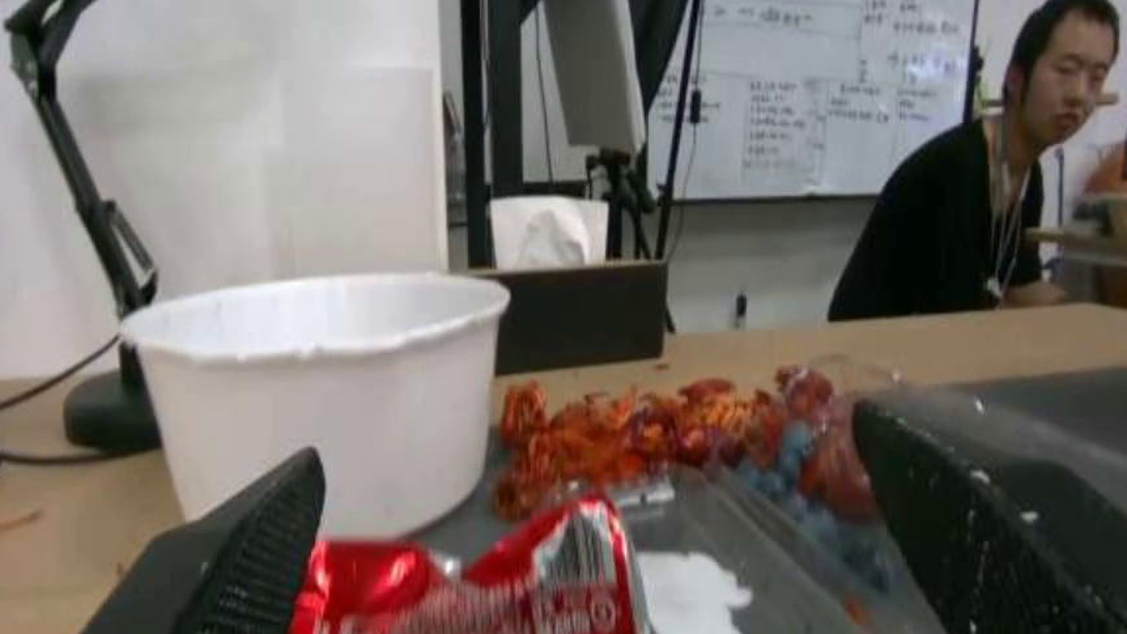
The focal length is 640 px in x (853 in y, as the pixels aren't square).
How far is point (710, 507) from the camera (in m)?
0.366
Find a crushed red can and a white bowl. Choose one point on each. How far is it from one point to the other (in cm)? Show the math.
Crushed red can: at (454, 626), depth ≈ 21.9 cm
White bowl: at (320, 386), depth ≈ 30.9 cm
Offset in the image plane ≈ 9.9 cm
Depth offset = 30.9 − 21.9 = 9.0 cm
Total distance = √(offset in the image plane² + depth offset²) = √(9.9² + 9.0²) = 13.4 cm
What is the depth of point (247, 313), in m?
0.473
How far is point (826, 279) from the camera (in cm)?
286.6
